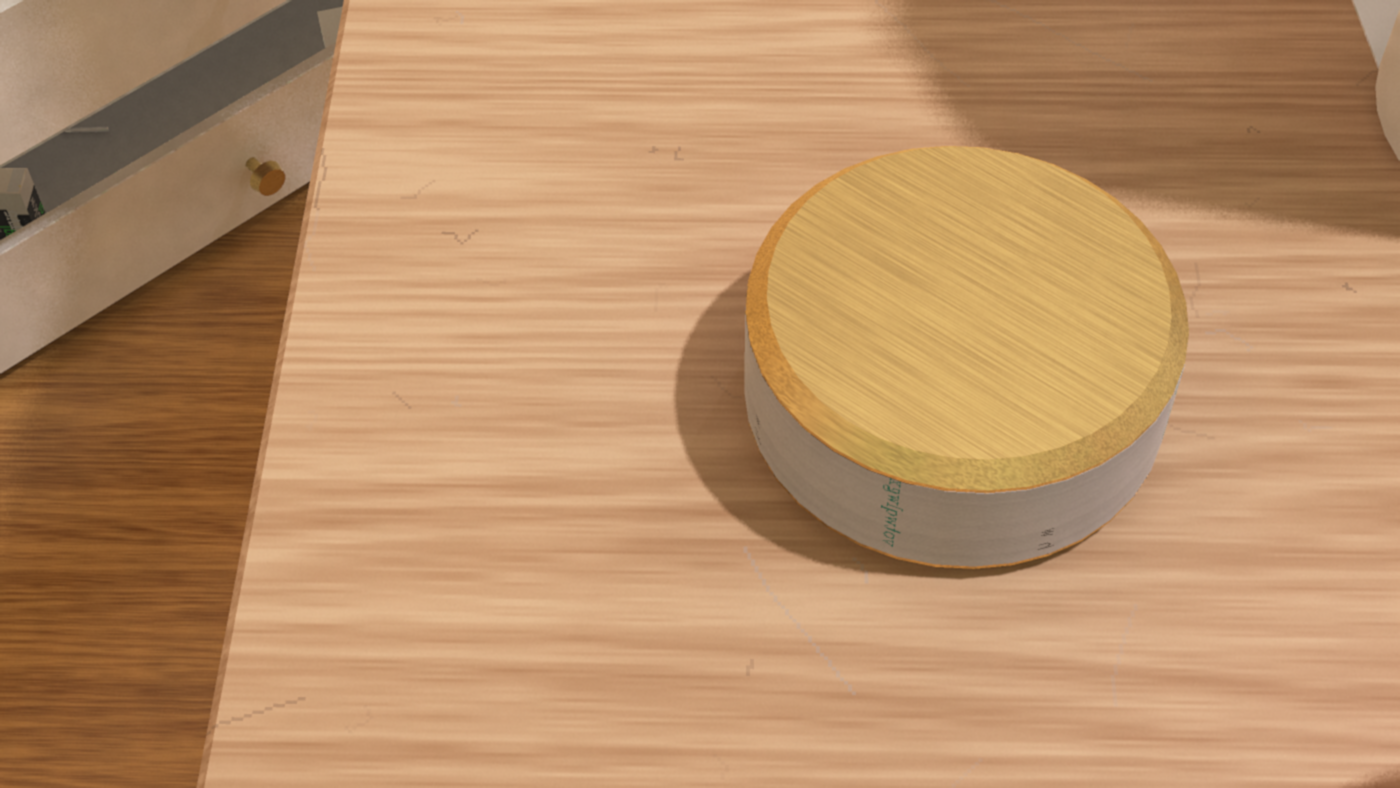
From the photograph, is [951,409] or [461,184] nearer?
[951,409]

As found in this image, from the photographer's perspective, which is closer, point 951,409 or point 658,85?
point 951,409

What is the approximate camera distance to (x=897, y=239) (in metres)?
0.393

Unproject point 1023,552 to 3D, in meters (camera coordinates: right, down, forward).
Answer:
(0.061, 0.030, 0.382)

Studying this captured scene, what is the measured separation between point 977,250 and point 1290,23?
13.6 centimetres

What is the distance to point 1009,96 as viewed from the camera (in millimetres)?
464

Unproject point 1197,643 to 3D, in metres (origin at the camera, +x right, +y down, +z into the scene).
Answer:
(0.094, 0.047, 0.379)

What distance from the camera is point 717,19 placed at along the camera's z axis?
0.481 meters

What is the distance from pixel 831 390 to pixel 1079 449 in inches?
1.82

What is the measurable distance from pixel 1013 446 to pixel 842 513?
0.124 ft

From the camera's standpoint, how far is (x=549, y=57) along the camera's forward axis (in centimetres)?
47.4

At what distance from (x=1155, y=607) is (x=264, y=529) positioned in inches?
6.84

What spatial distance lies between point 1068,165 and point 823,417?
116 millimetres

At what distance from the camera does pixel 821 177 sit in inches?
17.72

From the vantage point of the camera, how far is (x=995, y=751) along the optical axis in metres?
0.366

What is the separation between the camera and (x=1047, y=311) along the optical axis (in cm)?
38.2

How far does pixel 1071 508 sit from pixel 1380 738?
69 millimetres

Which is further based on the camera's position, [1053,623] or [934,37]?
[934,37]

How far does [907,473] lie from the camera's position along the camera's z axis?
36.4 centimetres

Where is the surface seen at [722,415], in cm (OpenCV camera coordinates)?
(0.5, 0.4, 41.1)

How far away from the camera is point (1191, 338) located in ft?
1.384
